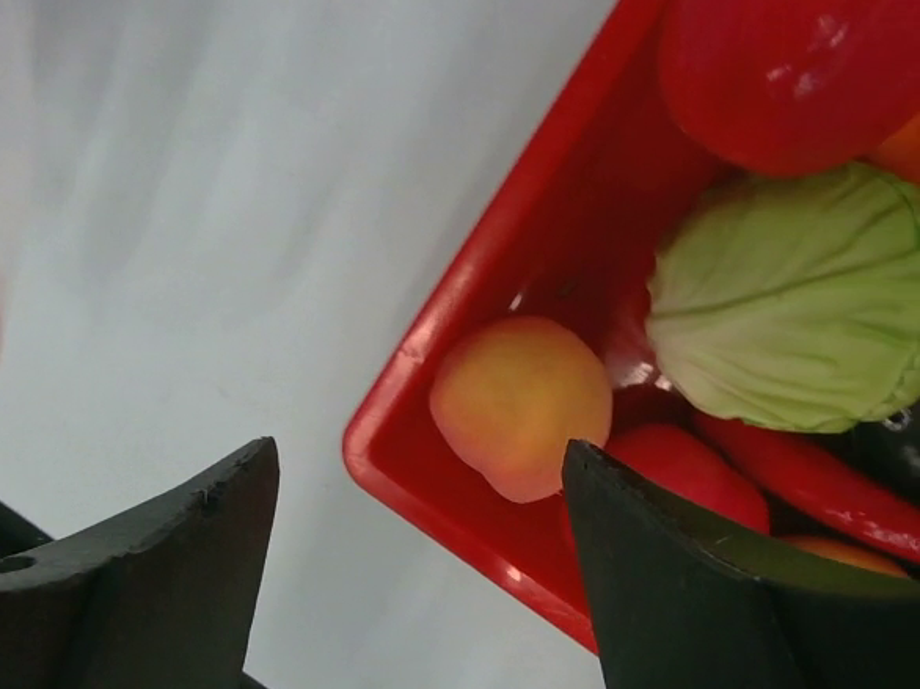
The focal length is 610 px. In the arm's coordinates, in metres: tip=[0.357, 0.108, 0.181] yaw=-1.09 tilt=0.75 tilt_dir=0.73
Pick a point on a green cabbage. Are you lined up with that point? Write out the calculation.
Green cabbage: pixel (785, 286)
Where the gripper would land if lowered straight down: (468, 384)
Offset right in the picture ≈ 0.102 m
Offset up in the picture ≈ 0.037 m
Picture right, in the arm's axes = (cos(yaw), sin(yaw)) = (cos(-1.09), sin(-1.09)) = (0.462, -0.887)
Picture up, in the arm's axes = (-sin(yaw), cos(yaw)) = (0.887, 0.462)
Move = offset right × picture right + offset up × picture up = 0.102 × (0.462, -0.887) + 0.037 × (0.887, 0.462) = (0.080, -0.073) m
Target = tip + move = (0.357, 0.108) + (0.080, -0.073) = (0.437, 0.035) m
Distance to move = √(0.080² + (-0.073)²) = 0.108 m
Lined up (within 0.02 m)? 0.108 ≥ 0.02, so no
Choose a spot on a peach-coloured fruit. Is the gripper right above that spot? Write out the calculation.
Peach-coloured fruit: pixel (520, 388)
Where the gripper would land if lowered straight down: (468, 384)
Offset right in the picture ≈ 0.019 m
Offset up in the picture ≈ -0.001 m
Picture right, in the arm's axes = (cos(yaw), sin(yaw)) = (cos(-1.09), sin(-1.09)) = (0.462, -0.887)
Picture up, in the arm's axes = (-sin(yaw), cos(yaw)) = (0.887, 0.462)
Move = offset right × picture right + offset up × picture up = 0.019 × (0.462, -0.887) + (-0.001) × (0.887, 0.462) = (0.008, -0.017) m
Target = tip + move = (0.357, 0.108) + (0.008, -0.017) = (0.365, 0.091) m
Distance to move = √(0.008² + (-0.017)²) = 0.019 m
Lined up (within 0.02 m)? 0.019 < 0.02, so yes
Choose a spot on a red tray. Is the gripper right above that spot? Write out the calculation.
Red tray: pixel (608, 173)
Where the gripper would land if lowered straight down: (468, 384)
Offset right in the picture ≈ 0.052 m
Offset up in the picture ≈ 0.085 m
Picture right, in the arm's axes = (cos(yaw), sin(yaw)) = (cos(-1.09), sin(-1.09)) = (0.462, -0.887)
Picture up, in the arm's axes = (-sin(yaw), cos(yaw)) = (0.887, 0.462)
Move = offset right × picture right + offset up × picture up = 0.052 × (0.462, -0.887) + 0.085 × (0.887, 0.462) = (0.099, -0.007) m
Target = tip + move = (0.357, 0.108) + (0.099, -0.007) = (0.456, 0.101) m
Distance to move = √(0.099² + (-0.007)²) = 0.099 m
Lined up (within 0.02 m)? 0.099 ≥ 0.02, so no
